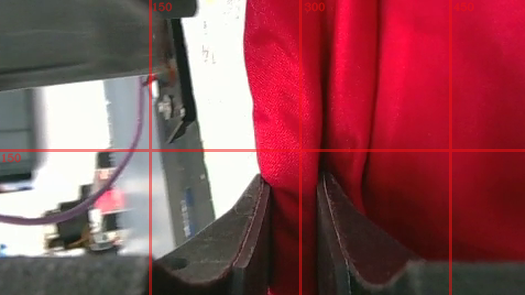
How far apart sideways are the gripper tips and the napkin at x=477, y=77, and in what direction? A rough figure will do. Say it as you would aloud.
Right by forty-three millimetres.
